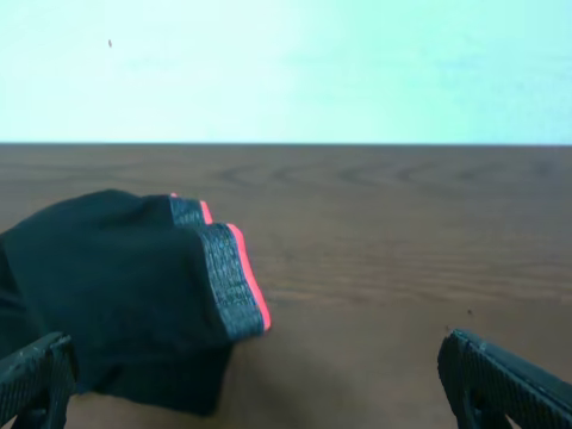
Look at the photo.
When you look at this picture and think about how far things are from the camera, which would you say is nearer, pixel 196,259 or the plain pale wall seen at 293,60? Pixel 196,259.
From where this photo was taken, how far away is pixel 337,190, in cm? 59.7 cm.
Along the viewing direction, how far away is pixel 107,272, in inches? 11.7 in.
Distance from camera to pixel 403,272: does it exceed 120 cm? No.
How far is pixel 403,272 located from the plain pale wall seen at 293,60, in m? 0.366 m.
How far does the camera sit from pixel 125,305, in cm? 29.4 cm.
